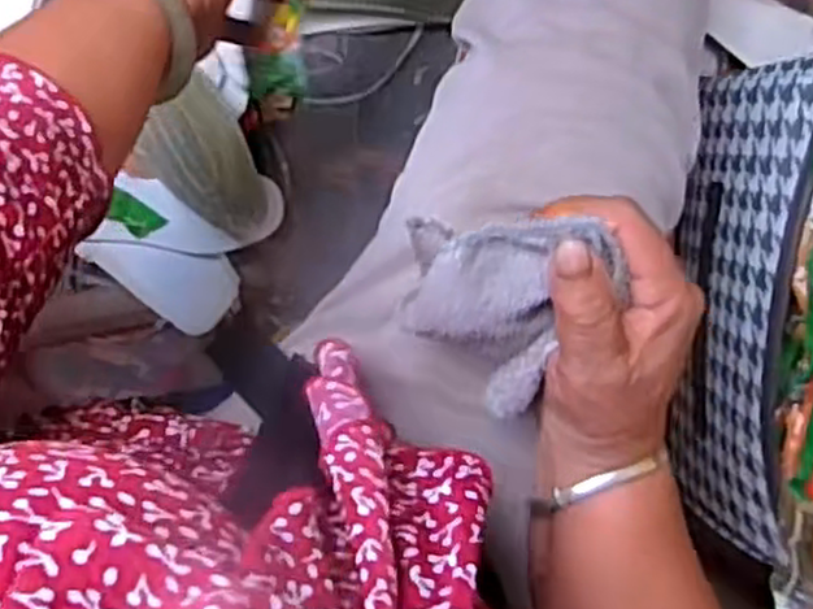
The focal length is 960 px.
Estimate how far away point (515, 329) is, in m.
0.340
